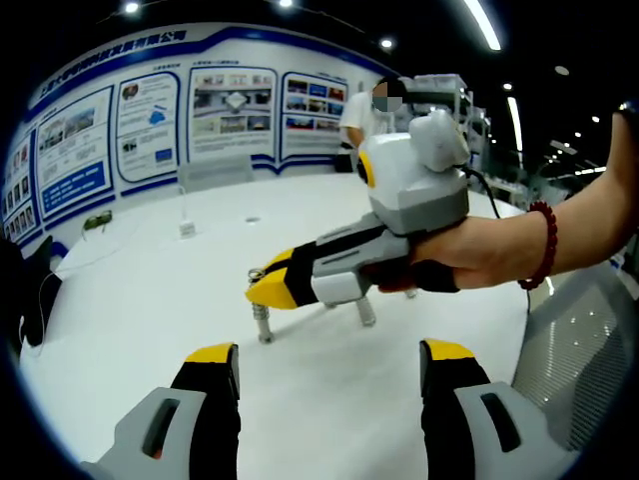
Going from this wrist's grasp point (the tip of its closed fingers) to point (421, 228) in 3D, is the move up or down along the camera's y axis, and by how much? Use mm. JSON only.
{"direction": "up", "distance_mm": 69}

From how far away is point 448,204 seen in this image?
112 mm

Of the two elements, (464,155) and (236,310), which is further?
(236,310)

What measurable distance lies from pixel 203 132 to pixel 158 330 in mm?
2091

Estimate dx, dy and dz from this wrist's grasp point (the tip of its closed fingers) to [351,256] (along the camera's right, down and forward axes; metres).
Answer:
(0.014, -0.051, 0.021)

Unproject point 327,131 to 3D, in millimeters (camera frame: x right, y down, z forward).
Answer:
(40, -1458, 2442)

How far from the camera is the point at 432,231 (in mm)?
128

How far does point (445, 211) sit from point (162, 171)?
2.25 meters

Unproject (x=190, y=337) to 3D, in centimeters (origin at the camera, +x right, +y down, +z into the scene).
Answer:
(-15.6, 10.6, 19.1)

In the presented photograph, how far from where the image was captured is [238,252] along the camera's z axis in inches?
14.70

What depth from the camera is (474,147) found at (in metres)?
2.46

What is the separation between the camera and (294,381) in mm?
164

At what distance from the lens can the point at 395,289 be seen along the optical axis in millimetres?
172

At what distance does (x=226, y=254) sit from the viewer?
1.192 feet

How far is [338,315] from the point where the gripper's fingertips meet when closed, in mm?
134

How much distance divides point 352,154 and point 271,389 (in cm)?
157.7

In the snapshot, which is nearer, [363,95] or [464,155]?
[464,155]

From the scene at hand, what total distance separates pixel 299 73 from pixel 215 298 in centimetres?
261.2

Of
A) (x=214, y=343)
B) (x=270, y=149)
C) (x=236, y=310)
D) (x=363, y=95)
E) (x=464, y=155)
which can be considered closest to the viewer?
(x=464, y=155)

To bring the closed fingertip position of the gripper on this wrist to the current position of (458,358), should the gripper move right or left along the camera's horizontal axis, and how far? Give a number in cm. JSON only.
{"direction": "right", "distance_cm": 5.8}

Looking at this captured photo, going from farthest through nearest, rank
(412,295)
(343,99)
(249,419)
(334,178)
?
(343,99)
(334,178)
(412,295)
(249,419)

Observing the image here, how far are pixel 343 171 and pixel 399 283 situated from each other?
5.139ft

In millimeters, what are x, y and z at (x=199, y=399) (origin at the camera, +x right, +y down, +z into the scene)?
(-47, 58, 53)

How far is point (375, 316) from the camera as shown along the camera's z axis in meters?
0.24

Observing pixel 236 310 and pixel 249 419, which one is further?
pixel 236 310

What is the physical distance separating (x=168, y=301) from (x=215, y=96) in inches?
84.58

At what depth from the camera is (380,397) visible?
14.9 centimetres
